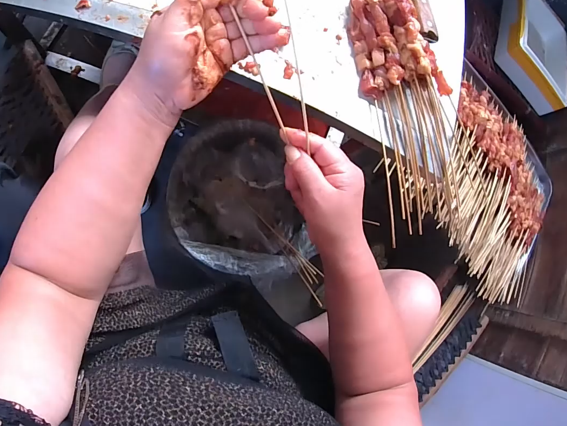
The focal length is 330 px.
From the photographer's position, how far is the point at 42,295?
205mm

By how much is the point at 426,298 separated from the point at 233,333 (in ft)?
0.84

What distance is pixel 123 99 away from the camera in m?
0.23

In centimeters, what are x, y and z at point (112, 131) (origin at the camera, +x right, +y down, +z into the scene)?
(-13.2, -6.4, 22.9)

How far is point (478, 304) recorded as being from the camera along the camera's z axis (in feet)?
2.32

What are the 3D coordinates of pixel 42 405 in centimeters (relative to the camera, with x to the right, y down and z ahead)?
(-13.6, 12.1, 13.5)

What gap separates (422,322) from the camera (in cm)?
39.8

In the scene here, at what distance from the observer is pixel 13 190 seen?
295 mm

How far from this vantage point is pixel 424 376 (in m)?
0.65

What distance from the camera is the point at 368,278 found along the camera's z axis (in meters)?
0.33

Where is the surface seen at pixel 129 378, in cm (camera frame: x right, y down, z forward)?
(-11.0, 12.7, 20.9)

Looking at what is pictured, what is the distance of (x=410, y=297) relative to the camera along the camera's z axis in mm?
410

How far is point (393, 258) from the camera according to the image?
3.202 feet
